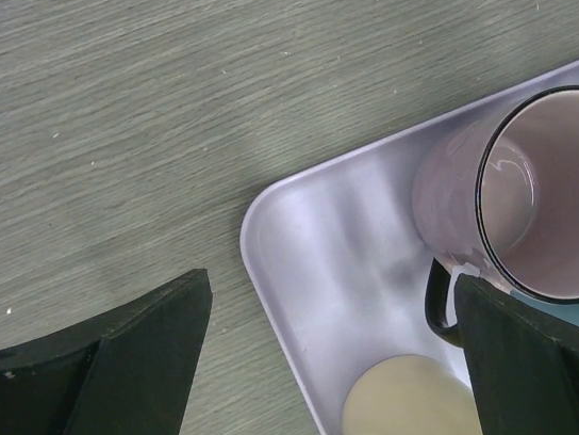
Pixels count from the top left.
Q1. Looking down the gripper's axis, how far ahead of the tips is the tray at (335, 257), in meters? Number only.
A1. 0.060

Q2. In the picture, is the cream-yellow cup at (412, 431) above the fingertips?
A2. no

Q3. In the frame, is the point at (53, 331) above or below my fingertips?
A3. below

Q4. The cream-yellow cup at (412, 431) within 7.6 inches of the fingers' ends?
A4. yes

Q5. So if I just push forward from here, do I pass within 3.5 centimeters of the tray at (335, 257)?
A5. no

